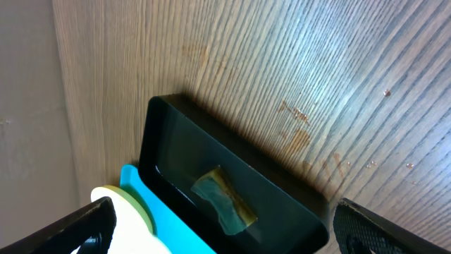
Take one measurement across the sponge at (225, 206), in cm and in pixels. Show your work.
Actual size ≈ 9.3 cm
Edge pixels: (203, 175), (243, 230)
Apparent size = √((243 - 203)² + (230 - 175)²) = 68 px
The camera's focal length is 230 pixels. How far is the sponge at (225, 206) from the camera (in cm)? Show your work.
Distance from the camera = focal length · actual size / apparent size = 230 · 9.3 / 68 = 31.5 cm
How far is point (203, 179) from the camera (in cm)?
32.3
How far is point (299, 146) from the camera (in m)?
0.26
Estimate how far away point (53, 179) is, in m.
0.66
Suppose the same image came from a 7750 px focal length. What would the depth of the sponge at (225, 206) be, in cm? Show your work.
Distance from the camera = focal length · actual size / apparent size = 7750 · 9.3 / 68 = 1059.9 cm
